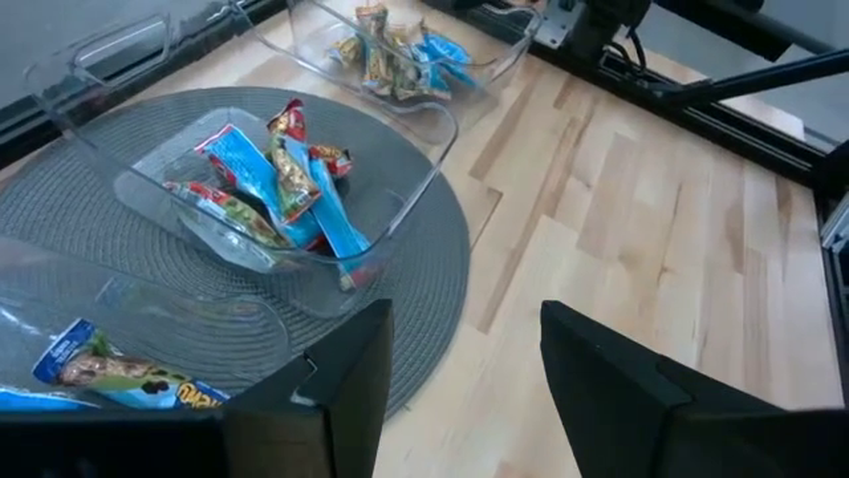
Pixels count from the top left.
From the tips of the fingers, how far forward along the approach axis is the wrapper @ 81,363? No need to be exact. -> 11 cm
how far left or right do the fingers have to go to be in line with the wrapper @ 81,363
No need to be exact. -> left by 21 cm
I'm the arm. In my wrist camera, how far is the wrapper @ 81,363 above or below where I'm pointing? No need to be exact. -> down by 10 cm
